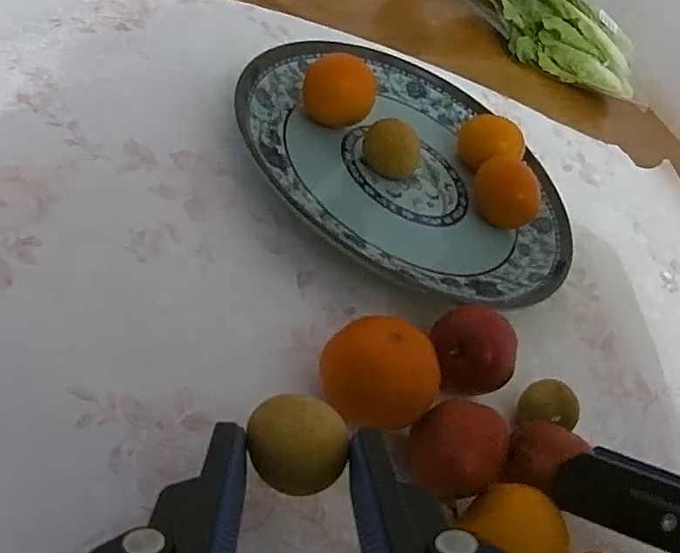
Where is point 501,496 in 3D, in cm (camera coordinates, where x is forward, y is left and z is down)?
(14.4, -4.9, 6.4)

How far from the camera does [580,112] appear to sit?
1.532 feet

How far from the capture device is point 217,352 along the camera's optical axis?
0.159 metres

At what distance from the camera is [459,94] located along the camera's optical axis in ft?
1.000

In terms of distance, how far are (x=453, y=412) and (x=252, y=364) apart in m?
0.063

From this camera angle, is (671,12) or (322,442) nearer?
(322,442)

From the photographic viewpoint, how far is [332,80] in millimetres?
228

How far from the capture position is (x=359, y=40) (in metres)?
0.355

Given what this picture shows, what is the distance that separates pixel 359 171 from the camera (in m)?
0.238

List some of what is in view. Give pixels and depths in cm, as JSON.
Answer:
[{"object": "small yellow-green fruit", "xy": [297, 445], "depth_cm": 11.3}, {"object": "blue-patterned plate", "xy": [525, 283], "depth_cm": 22.6}]

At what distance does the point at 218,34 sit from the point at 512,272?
208 millimetres

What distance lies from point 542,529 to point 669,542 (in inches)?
1.54

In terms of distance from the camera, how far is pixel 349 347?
0.151 metres

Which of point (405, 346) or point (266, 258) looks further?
point (266, 258)

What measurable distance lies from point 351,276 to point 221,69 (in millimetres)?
137

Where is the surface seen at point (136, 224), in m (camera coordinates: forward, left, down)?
(0.176, 0.070, -0.019)

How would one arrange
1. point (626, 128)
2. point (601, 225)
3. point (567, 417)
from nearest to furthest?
point (567, 417) → point (601, 225) → point (626, 128)

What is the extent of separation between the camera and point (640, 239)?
0.336 meters
